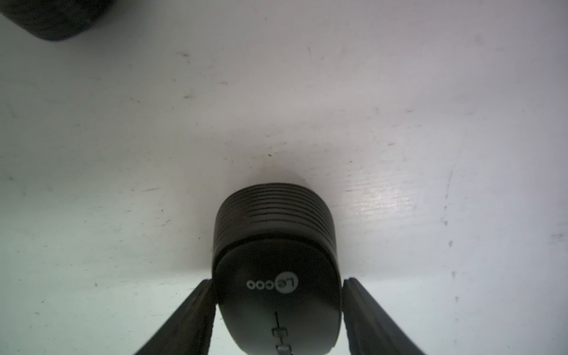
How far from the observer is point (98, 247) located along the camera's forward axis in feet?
0.377

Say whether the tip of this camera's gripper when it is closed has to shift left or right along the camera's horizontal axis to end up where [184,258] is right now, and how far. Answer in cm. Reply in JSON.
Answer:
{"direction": "left", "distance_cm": 5.6}

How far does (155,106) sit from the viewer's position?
0.092 metres

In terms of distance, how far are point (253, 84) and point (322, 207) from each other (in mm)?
61

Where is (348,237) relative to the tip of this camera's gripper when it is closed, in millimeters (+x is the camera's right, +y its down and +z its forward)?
(36, -20, 10)

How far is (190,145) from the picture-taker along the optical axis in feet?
0.316

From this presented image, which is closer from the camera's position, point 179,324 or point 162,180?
point 179,324

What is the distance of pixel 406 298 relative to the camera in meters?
0.113

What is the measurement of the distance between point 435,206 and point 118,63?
6.30 inches

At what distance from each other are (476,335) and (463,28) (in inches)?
6.08

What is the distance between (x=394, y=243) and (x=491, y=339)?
0.087 m

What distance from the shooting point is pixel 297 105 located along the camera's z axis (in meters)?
0.089

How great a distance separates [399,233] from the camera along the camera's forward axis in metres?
0.103

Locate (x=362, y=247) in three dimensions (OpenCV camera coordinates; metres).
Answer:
(0.044, 0.036, 0.107)

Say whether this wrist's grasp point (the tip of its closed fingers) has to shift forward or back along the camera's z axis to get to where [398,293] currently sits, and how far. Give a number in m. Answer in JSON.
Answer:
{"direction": "forward", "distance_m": 0.018}

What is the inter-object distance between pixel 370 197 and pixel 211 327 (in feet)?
0.306

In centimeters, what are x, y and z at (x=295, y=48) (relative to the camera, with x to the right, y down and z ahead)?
(0.6, -4.9, 8.3)

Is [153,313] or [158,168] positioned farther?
[153,313]

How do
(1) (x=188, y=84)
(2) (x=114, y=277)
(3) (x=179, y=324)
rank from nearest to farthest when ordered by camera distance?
(3) (x=179, y=324), (1) (x=188, y=84), (2) (x=114, y=277)

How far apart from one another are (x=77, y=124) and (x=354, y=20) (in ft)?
0.439

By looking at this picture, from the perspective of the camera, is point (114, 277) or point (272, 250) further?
point (114, 277)

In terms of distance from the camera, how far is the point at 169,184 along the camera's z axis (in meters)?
0.102

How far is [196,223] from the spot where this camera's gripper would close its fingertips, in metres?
0.054

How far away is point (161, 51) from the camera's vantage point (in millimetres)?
86

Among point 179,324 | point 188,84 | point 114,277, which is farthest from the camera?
point 114,277

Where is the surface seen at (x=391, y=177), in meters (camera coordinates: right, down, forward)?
(0.053, 0.001, 0.095)

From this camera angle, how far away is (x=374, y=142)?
9.1 centimetres
